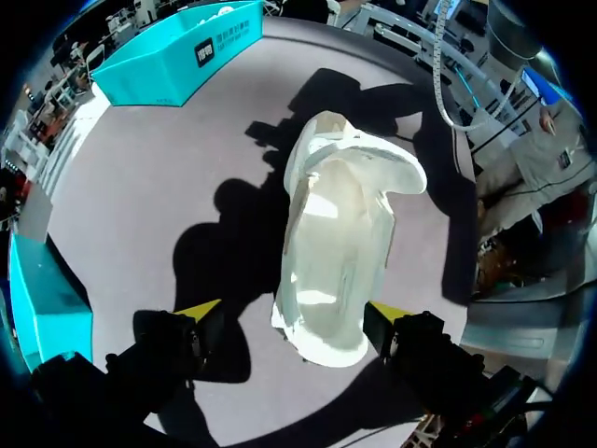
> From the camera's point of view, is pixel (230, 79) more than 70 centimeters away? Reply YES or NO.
NO.
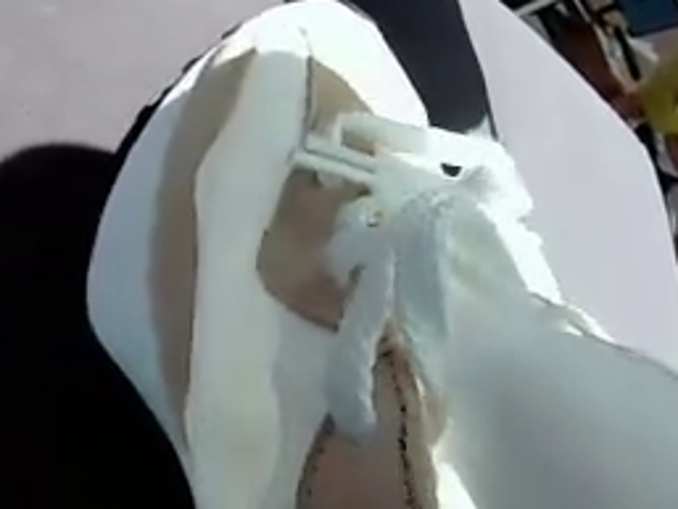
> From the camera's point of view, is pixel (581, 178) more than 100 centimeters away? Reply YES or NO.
NO.
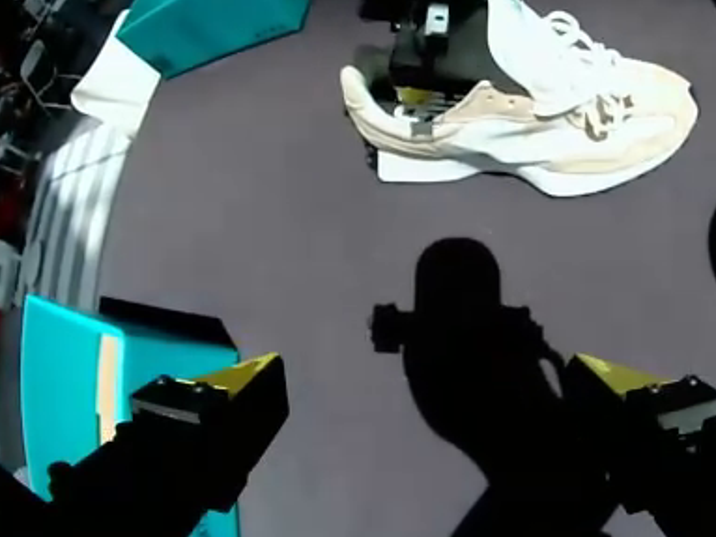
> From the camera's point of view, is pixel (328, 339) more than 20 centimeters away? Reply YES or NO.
YES.
